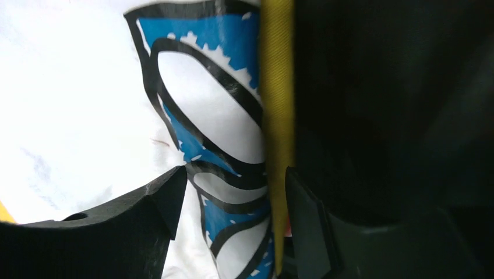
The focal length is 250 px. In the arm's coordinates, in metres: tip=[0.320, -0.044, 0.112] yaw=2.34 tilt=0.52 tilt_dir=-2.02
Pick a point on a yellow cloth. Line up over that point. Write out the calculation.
Yellow cloth: at (275, 34)
Going straight down, the gripper lands at: (234, 171)
Error right in the picture ≈ 0.022 m
Error up in the picture ≈ 0.075 m
Picture right, in the arm's axes = (cos(yaw), sin(yaw)) = (cos(2.34), sin(2.34)) = (-0.696, 0.718)
Picture up, in the arm's axes = (-sin(yaw), cos(yaw)) = (-0.718, -0.696)
Move = error right × picture right + error up × picture up = 0.022 × (-0.696, 0.718) + 0.075 × (-0.718, -0.696) = (-0.069, -0.036) m
Target = tip + move = (0.320, -0.044) + (-0.069, -0.036) = (0.251, -0.080) m
Length of the move = √((-0.069)² + (-0.036)²) = 0.078 m
Lined up before the move (within 0.02 m)? 0.078 ≥ 0.02, so no
